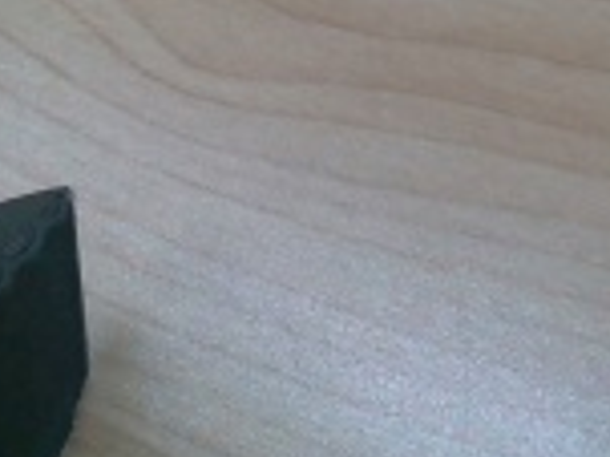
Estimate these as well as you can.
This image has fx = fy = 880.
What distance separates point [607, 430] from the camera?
3.9in
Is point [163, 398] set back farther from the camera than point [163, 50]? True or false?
False
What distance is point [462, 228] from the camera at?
4.4in
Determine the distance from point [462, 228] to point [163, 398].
1.7in
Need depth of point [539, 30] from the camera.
4.9in
